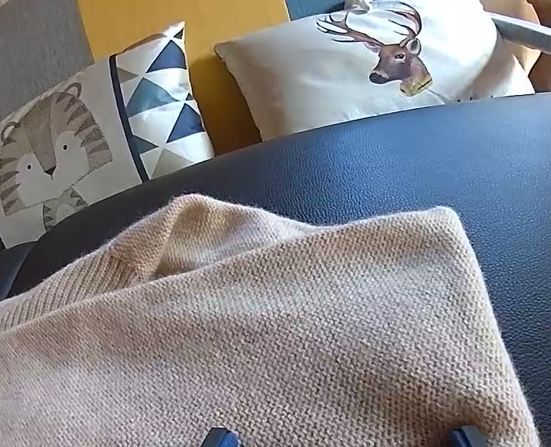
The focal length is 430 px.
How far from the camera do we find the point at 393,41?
2.153 feet

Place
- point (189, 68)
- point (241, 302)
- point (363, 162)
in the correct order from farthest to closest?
point (189, 68), point (363, 162), point (241, 302)

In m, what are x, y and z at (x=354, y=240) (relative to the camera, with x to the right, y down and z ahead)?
(0.031, 0.007, 0.170)

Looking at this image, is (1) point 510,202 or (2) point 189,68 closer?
(1) point 510,202

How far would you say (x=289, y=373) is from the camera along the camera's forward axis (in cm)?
13.0

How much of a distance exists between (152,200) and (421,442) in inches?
10.34

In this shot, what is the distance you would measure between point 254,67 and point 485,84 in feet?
1.273

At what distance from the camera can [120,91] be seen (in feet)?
2.252

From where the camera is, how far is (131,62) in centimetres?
69.1

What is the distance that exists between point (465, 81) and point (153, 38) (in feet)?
1.772

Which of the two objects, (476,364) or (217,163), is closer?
(476,364)

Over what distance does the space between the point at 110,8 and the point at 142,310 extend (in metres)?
0.793

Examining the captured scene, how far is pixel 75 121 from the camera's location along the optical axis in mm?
691

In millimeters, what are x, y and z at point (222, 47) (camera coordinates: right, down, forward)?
(-103, -326, 741)

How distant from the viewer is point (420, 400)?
11.0cm

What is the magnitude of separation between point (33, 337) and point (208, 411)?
101mm

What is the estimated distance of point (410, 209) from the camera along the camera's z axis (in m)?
0.219

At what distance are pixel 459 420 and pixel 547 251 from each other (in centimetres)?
10.6

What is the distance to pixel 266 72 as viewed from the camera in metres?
0.680

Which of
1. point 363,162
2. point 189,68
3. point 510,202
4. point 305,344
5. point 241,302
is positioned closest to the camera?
point 305,344

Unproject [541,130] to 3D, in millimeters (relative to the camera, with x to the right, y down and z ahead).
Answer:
(187, -79, 267)

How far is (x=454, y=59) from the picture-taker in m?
0.652

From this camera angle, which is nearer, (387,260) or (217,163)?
(387,260)
